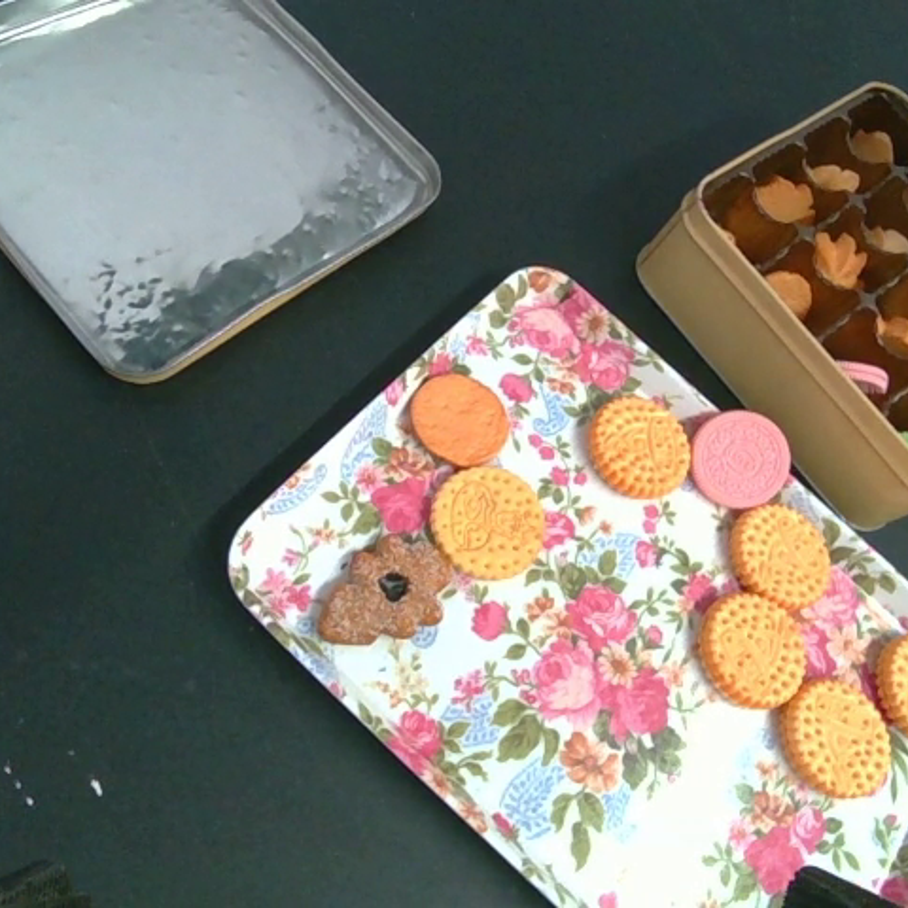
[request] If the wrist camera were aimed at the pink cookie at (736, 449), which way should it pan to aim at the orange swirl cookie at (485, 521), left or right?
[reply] left
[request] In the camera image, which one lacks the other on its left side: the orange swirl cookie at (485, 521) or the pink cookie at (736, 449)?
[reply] the orange swirl cookie
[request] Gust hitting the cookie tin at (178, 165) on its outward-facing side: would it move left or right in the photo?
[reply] right
